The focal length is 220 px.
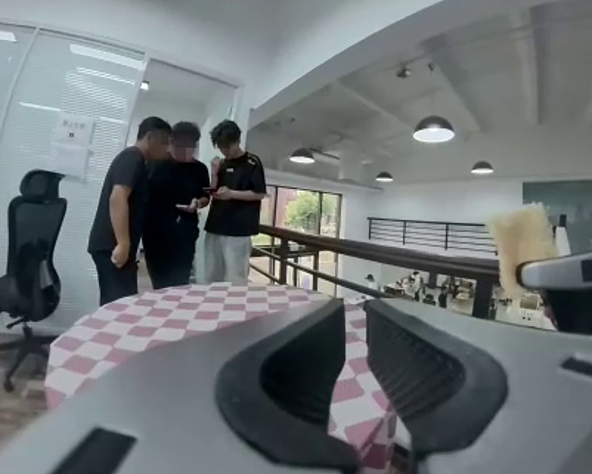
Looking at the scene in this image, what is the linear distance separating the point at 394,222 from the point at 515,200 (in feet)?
11.225

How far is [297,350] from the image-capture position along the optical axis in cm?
8.8

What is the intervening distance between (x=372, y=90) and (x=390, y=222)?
4.158 meters

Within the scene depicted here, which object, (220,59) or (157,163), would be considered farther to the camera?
(220,59)

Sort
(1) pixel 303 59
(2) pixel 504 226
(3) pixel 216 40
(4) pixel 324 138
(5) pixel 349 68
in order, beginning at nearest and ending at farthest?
1. (2) pixel 504 226
2. (5) pixel 349 68
3. (1) pixel 303 59
4. (3) pixel 216 40
5. (4) pixel 324 138

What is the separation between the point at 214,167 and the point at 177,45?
1279 mm

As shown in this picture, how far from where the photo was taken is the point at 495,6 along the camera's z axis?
0.395 metres

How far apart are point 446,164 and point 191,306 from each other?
5854 mm

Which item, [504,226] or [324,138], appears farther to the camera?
[324,138]

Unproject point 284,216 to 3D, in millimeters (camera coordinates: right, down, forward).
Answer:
(-330, -554, 6152)

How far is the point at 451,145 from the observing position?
428.3cm

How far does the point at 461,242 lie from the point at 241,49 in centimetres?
598.0

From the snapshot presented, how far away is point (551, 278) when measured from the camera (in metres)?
0.116

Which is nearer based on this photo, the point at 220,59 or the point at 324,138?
the point at 220,59

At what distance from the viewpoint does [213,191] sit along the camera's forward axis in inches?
69.30

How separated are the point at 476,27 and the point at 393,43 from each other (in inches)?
80.50

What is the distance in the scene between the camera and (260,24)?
74.06 inches

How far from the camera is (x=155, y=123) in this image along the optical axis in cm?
132.9

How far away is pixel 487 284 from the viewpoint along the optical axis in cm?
58.1

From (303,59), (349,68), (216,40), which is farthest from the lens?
(216,40)

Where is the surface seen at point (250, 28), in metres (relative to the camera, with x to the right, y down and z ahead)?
(-0.648, -2.217, 1.850)

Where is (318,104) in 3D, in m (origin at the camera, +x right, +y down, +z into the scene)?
(0.357, -2.700, 4.041)

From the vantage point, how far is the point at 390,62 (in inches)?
94.47
